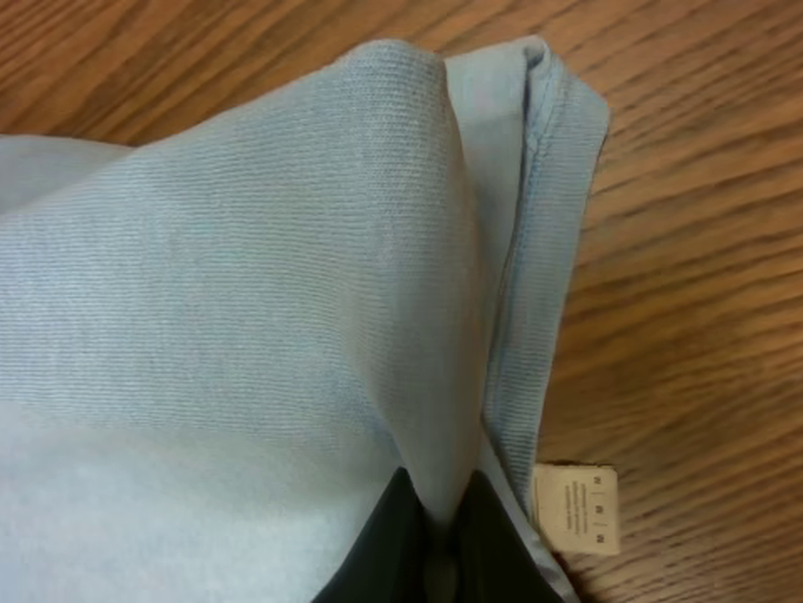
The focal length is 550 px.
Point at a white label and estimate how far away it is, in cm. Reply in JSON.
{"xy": [574, 488], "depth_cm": 16.0}
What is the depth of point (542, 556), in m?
0.160
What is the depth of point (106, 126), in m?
0.189
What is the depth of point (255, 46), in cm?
17.5
